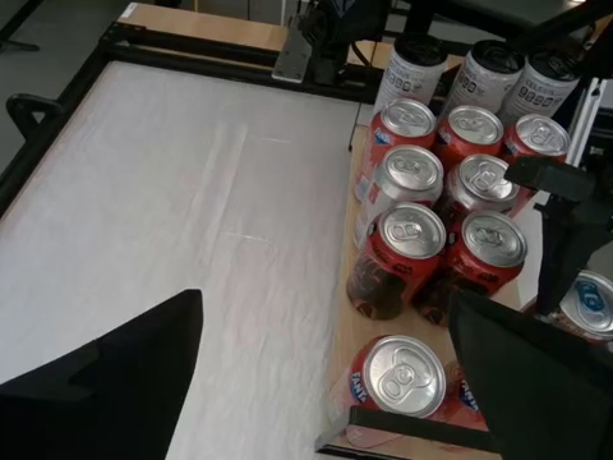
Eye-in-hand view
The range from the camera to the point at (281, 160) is 23.4 inches.
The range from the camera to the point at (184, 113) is 24.7 inches.
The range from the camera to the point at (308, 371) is 17.2 inches.
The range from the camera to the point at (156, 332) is 3.0 inches.
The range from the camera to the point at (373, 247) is 13.5 inches.
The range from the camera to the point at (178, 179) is 21.9 inches.
